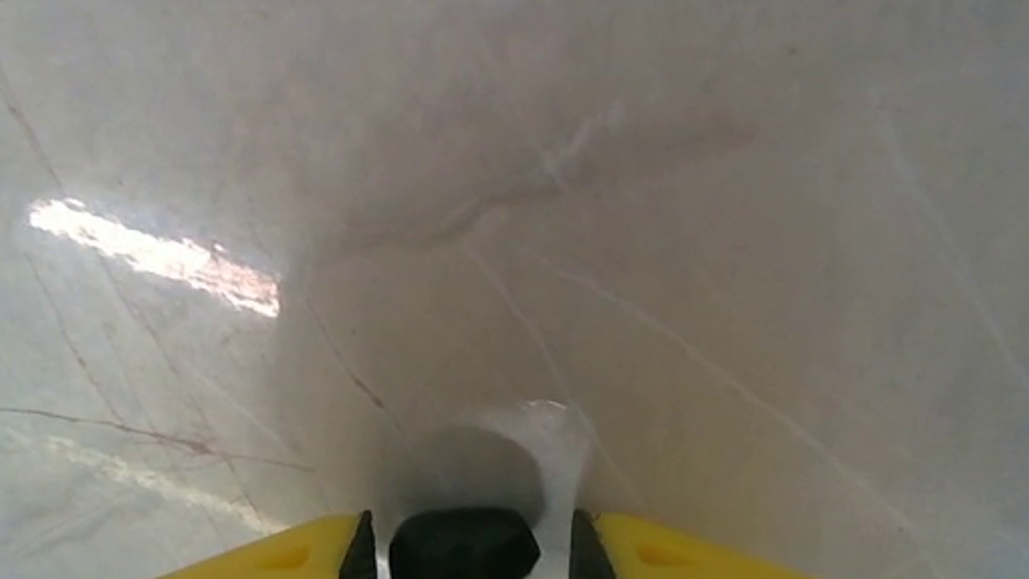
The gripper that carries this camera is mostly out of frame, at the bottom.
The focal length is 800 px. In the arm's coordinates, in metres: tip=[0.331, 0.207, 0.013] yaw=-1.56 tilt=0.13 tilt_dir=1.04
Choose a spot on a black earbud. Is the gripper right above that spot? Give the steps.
Black earbud: pixel (452, 567)
Where the gripper would land: (471, 555)
Offset right in the image ≈ -0.001 m
Offset up in the image ≈ 0.002 m
Image right, in the arm's axes = (cos(yaw), sin(yaw)) = (cos(-1.56), sin(-1.56)) = (0.011, -1.000)
Image up, in the arm's axes = (-sin(yaw), cos(yaw)) = (1.000, 0.011)
Move = offset right * image right + offset up * image up = -0.001 * (0.011, -1.000) + 0.002 * (1.000, 0.011) = (0.002, 0.001) m
New position = tip + move = (0.331, 0.207) + (0.002, 0.001) = (0.333, 0.208) m
Distance to move = sqrt(0.002^2 + 0.001^2) = 0.002 m
Lined up (within 0.02 m)? 0.002 < 0.02, so yes
